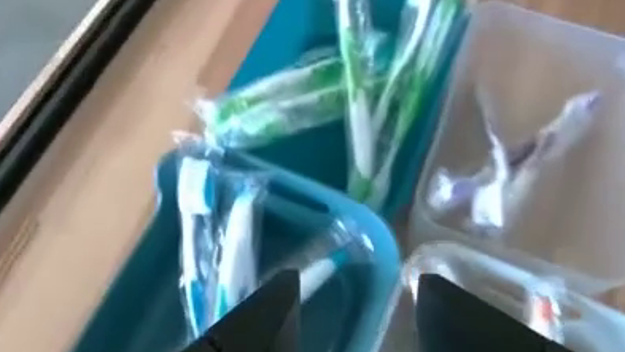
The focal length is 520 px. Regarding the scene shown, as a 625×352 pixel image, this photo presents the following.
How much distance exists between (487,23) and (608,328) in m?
0.222

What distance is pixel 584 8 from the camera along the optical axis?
0.465 meters

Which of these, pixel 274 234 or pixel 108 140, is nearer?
pixel 274 234

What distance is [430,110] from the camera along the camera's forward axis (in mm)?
336

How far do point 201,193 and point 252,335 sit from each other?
0.207m

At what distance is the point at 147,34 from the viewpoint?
1.405 ft

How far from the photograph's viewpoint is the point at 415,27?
360 mm

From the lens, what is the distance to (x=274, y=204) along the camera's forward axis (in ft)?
1.000

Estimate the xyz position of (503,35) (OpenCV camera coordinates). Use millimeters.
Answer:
(138, -101, 381)

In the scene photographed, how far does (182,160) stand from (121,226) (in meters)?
0.100

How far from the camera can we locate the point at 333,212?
288 mm

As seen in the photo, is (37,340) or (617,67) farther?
(617,67)

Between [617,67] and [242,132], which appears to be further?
[617,67]

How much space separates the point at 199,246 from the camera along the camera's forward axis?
0.902 ft

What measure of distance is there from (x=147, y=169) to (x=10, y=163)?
9.0cm

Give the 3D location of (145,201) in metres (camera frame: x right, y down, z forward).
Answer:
(-0.116, 0.018, 0.356)

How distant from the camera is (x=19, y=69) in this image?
1.442m

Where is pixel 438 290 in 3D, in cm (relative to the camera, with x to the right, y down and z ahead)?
(2.3, 2.1, 9.4)

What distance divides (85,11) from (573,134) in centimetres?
153.7

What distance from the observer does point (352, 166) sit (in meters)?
0.315

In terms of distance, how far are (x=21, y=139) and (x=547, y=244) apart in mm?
372

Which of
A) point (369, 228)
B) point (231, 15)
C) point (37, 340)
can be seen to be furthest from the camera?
point (231, 15)

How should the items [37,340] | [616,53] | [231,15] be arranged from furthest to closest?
1. [231,15]
2. [616,53]
3. [37,340]
